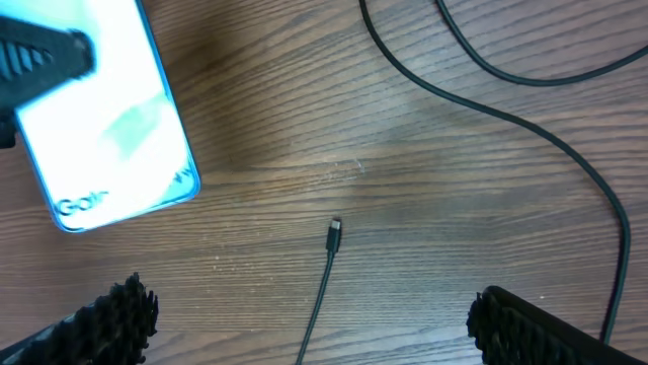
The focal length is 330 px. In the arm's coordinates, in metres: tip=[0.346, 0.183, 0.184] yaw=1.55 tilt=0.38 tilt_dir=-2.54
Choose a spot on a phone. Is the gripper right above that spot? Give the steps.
Phone: at (102, 130)
Spot straight below the gripper: (373, 195)
Gap right in the picture ≈ -0.121 m
Gap up in the picture ≈ 0.050 m
Picture right, in the arm's axes = (cos(yaw), sin(yaw)) = (cos(1.55), sin(1.55)) = (0.021, 1.000)
Picture up, in the arm's axes = (-sin(yaw), cos(yaw)) = (-1.000, 0.021)
Move = gap right × picture right + gap up × picture up = -0.121 × (0.021, 1.000) + 0.050 × (-1.000, 0.021) = (-0.053, -0.120) m
New position = tip + move = (0.346, 0.183) + (-0.053, -0.120) = (0.293, 0.063) m
Length of the move = √((-0.053)² + (-0.120)²) = 0.131 m
Lined up (within 0.02 m)? 0.131 ≥ 0.02, so no
